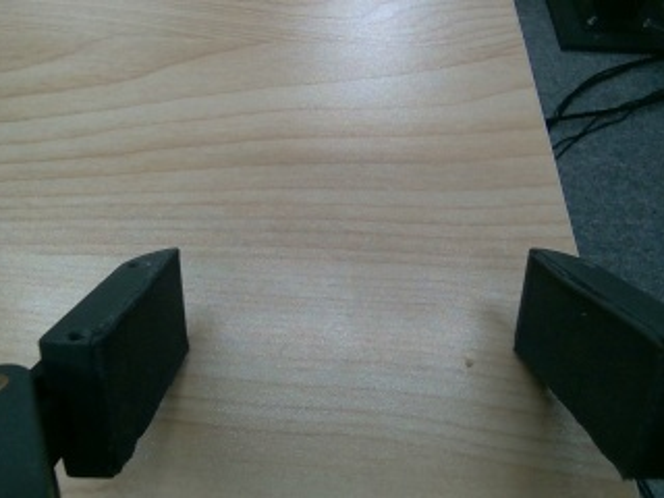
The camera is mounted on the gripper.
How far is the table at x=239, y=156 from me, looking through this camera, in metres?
0.129 metres
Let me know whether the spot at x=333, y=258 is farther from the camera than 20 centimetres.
no
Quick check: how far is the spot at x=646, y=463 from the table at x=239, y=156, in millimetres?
111 millimetres
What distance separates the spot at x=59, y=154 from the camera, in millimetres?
127 millimetres
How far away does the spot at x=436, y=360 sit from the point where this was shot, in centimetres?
10.2 centimetres
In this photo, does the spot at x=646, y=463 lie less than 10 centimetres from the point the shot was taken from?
yes
